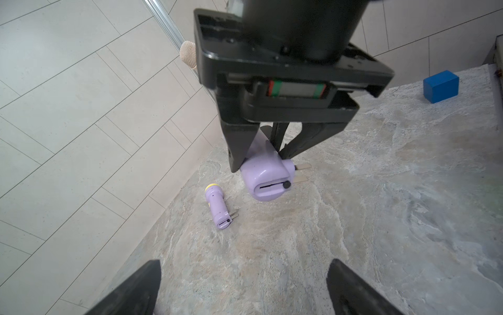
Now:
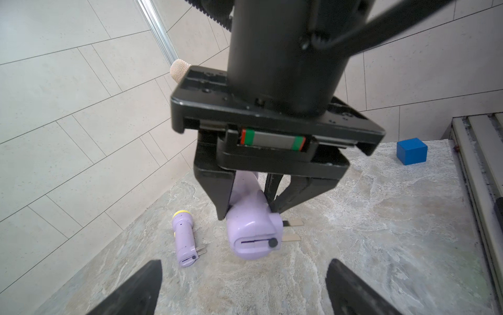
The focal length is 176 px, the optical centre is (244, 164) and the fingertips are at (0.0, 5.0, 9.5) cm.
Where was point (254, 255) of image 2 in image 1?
[271, 197]
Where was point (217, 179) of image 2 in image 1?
[245, 132]
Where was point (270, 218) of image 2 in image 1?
[283, 163]
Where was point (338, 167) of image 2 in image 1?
[350, 110]
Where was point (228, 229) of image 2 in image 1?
[246, 179]
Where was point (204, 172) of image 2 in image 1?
[232, 127]
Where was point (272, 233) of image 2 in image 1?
[286, 177]
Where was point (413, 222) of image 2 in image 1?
[437, 160]
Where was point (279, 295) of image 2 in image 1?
[305, 240]
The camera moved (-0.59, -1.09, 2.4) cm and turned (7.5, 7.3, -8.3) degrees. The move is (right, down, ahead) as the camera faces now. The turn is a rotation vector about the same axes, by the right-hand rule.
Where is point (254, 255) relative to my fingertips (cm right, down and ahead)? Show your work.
Match in image 1: (271, 197)
Lens distortion: small, but non-square pixels can throw off triangulation
Estimated depth ≈ 12.8 cm
Right of the camera ≈ 0.7 cm
Down from the camera ≈ 6.1 cm
Offset = (right, down, depth) − fingertips = (0.7, 6.1, 12.8) − (0.0, 5.0, 9.5) = (0.7, 1.1, 3.3) cm
Between the fingers? no
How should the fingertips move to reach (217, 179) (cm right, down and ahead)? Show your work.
Match in image 1: (245, 132)
Lens distortion: small, but non-square pixels can throw off triangulation
Estimated depth ≈ 9.7 cm
Right of the camera = (x − centre x) × depth ÷ focal length = (217 − 244) × 9.7 ÷ 176 = -1.5 cm
Down from the camera = (y − centre y) × depth ÷ focal length = (179 − 164) × 9.7 ÷ 176 = 0.8 cm
Offset = (right, down, depth) − fingertips = (-1.5, 0.8, 9.7) − (0.0, 5.0, 9.5) = (-1.5, -4.2, 0.2) cm
Between the fingers? no
